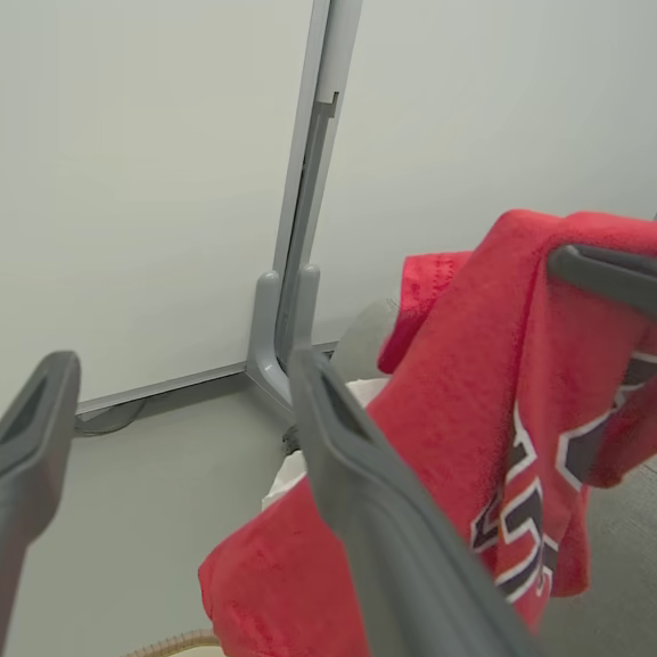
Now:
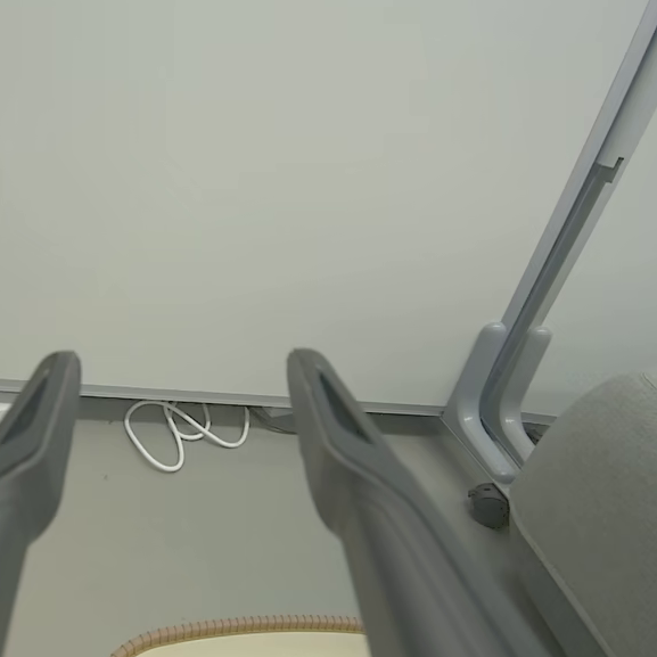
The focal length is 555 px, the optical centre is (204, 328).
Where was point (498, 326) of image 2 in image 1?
[271, 274]
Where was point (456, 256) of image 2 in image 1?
[211, 218]
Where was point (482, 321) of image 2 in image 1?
[255, 273]
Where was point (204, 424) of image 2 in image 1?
hidden
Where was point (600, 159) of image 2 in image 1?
[319, 96]
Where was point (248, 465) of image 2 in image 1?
[65, 483]
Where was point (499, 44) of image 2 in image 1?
out of view
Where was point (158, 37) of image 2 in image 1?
out of view
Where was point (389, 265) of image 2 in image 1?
[149, 243]
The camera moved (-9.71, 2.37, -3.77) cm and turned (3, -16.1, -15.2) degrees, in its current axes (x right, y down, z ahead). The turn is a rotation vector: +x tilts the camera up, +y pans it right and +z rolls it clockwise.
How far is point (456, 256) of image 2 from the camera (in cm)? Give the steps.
In image 1: (211, 218)
Lens distortion: small
Without the rotation = (211, 218) rotated by (-3, 16.1, 15.2) degrees = (396, 270)
Parallax in x = 396 - 456 = -60 px
Pixels from centre = 396 - 204 = 192 px
Depth = (focal length * move right - pixels from centre * move ahead) / parallax = (555 * (-9.71) - 192 * (-3.77)) / (-60) = (-5389.05 - (-723.84)) / (-60) = -4665.21 / (-60) = 77.8 cm
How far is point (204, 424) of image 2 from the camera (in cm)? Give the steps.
In image 1: hidden, so can't triangulate
Depth by eye: about 88.5 cm
